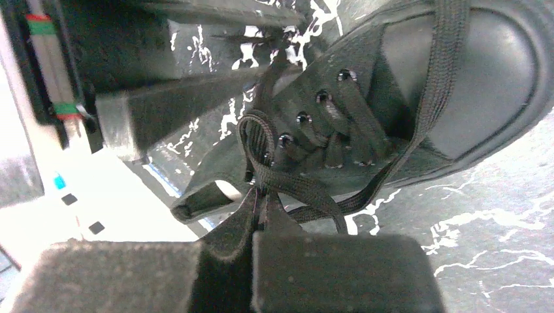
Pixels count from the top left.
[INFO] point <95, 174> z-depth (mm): 540
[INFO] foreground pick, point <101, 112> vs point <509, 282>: point <101, 112>
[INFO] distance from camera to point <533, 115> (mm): 99
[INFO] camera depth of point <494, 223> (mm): 166
